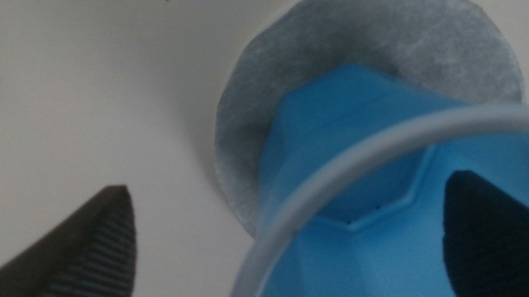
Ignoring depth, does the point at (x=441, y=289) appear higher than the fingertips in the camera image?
No.
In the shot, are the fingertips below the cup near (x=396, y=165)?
Yes.
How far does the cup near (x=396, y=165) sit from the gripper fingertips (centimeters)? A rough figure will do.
The gap is 4cm.
